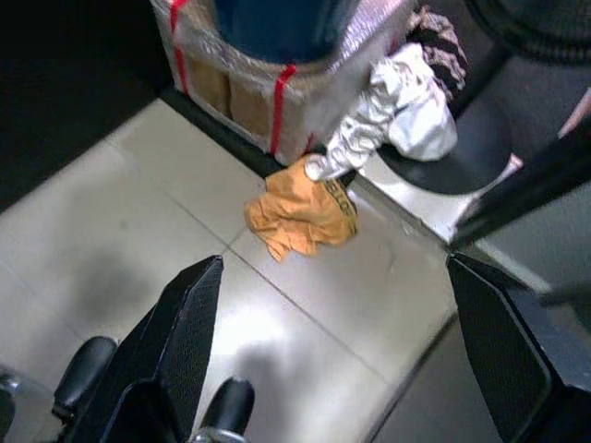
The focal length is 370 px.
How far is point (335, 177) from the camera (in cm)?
75.7
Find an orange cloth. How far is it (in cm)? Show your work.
Position in the image: (301, 217)
Endpoints: (257, 236), (344, 188)
Apparent size = sqrt((344 - 257)^2 + (236 - 188)^2) = 99 px
True size: about 19.8 cm
Distance from the camera = focal length * true size / apparent size = 370 * 19.8 / 99 = 74.0 cm
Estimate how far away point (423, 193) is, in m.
0.79
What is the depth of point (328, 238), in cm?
75.3
